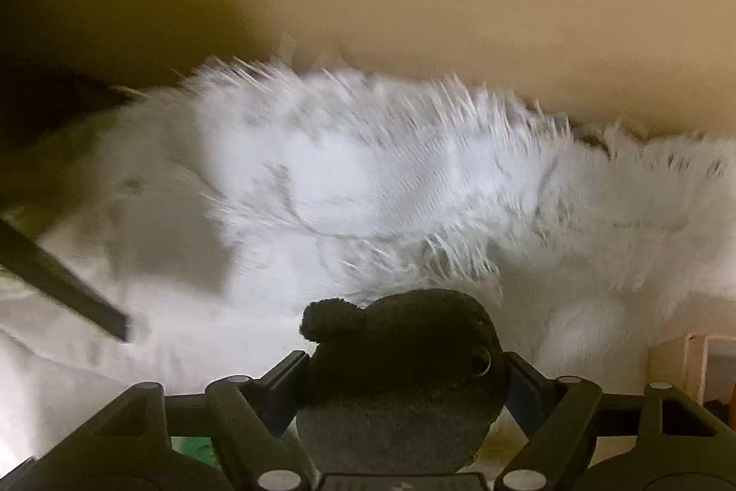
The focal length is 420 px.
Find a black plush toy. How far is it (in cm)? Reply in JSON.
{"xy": [404, 380], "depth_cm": 10.8}
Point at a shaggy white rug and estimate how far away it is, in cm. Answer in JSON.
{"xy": [246, 194], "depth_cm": 19.0}
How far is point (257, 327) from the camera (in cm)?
24.9
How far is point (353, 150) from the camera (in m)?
0.157
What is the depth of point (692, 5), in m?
0.088
